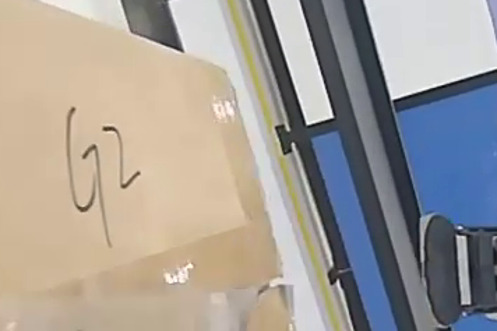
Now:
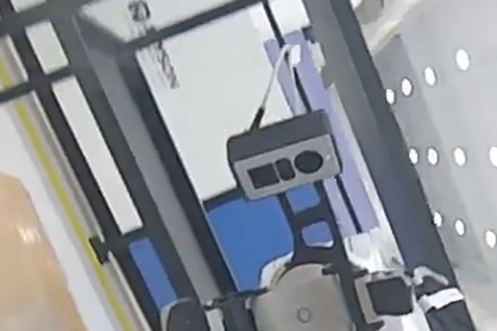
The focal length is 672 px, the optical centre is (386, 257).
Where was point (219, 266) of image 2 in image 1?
[401, 168]
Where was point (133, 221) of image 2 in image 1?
[323, 113]
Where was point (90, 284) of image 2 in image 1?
[273, 175]
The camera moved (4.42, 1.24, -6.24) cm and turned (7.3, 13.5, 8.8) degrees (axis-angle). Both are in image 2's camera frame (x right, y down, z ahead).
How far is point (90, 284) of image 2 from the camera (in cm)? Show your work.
Match in image 1: (273, 175)
Lens distortion: small
Corrected for the turn = (273, 175) rotated by (-7.3, -13.5, -8.8) degrees = (96, 290)
Parallax in x = 96 − 90 = 6 px, too small to triangulate
Depth by eye ≈ 285.8 cm
